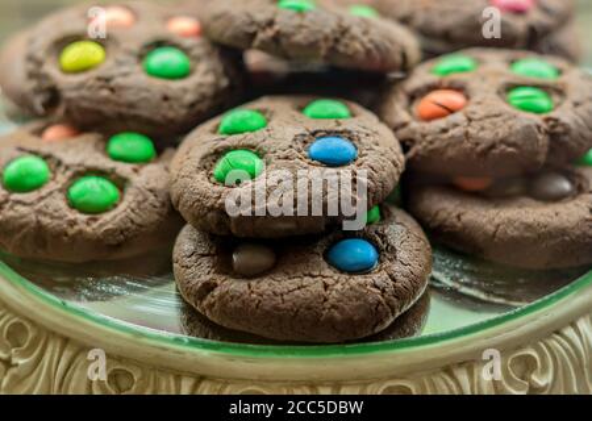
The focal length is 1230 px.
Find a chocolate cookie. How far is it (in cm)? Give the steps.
Pixel: (308, 280)
Edge pixels: (179, 286), (429, 272)
Apparent size = √((429 − 179)² + (286 − 272)²) = 250 px
Actual size ≈ 6.4 cm
Distance from the camera = focal length × actual size ÷ apparent size = 1230 × 6.4 ÷ 250 = 31.5 cm
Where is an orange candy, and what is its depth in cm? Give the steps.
Pixel: (441, 104)
Edge pixels: (416, 111), (466, 98)
Apparent size = √((466 − 416)² + (111 − 98)²) = 52 px
Actual size ≈ 1.5 cm
Distance from the camera = focal length × actual size ÷ apparent size = 1230 × 1.5 ÷ 52 = 35.5 cm
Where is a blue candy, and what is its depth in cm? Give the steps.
Pixel: (333, 151)
Edge pixels: (308, 150), (357, 153)
Apparent size = √((357 − 308)² + (153 − 150)²) = 49 px
Actual size ≈ 1.3 cm
Distance from the camera = focal length × actual size ÷ apparent size = 1230 × 1.3 ÷ 49 = 32.6 cm
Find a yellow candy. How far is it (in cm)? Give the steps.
Pixel: (82, 57)
Edge pixels: (59, 63), (104, 50)
Apparent size = √((104 − 59)² + (63 − 50)²) = 47 px
Actual size ≈ 1.4 cm
Distance from the camera = focal length × actual size ÷ apparent size = 1230 × 1.4 ÷ 47 = 36.6 cm
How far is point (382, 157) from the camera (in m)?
0.325
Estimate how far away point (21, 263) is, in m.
0.340
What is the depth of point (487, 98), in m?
0.348
